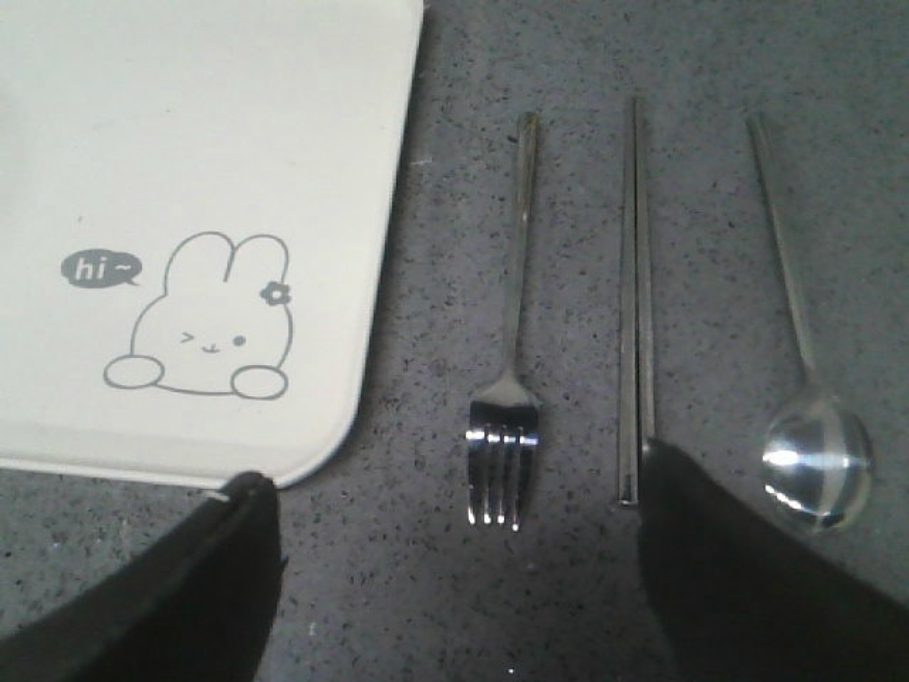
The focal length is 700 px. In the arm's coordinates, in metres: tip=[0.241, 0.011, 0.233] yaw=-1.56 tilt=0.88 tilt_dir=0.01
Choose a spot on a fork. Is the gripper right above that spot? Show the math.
Fork: at (503, 436)
Where the gripper would land: (470, 619)
Gap right in the picture ≈ 0.014 m
Gap up in the picture ≈ 0.059 m
Picture right, in the arm's axes = (cos(yaw), sin(yaw)) = (cos(-1.56), sin(-1.56)) = (0.011, -1.000)
Picture up, in the arm's axes = (-sin(yaw), cos(yaw)) = (1.000, 0.011)
Move = gap right × picture right + gap up × picture up = 0.014 × (0.011, -1.000) + 0.059 × (1.000, 0.011) = (0.059, -0.013) m
Goal = tip + move = (0.241, 0.011) + (0.059, -0.013) = (0.300, -0.002) m
Distance to move = √(0.059² + (-0.013)²) = 0.060 m
Lined up (within 0.02 m)? 0.060 ≥ 0.02, so no
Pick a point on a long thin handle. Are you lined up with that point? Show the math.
Long thin handle: at (774, 191)
Where the gripper would land: (470, 619)
Gap right in the picture ≈ 0.134 m
Gap up in the picture ≈ 0.166 m
Picture right, in the arm's axes = (cos(yaw), sin(yaw)) = (cos(-1.56), sin(-1.56)) = (0.011, -1.000)
Picture up, in the arm's axes = (-sin(yaw), cos(yaw)) = (1.000, 0.011)
Move = gap right × picture right + gap up × picture up = 0.134 × (0.011, -1.000) + 0.166 × (1.000, 0.011) = (0.167, -0.132) m
Goal = tip + move = (0.241, 0.011) + (0.167, -0.132) = (0.408, -0.121) m
Distance to move = √(0.167² + (-0.132)²) = 0.213 m
Lined up (within 0.02 m)? 0.213 ≥ 0.02, so no
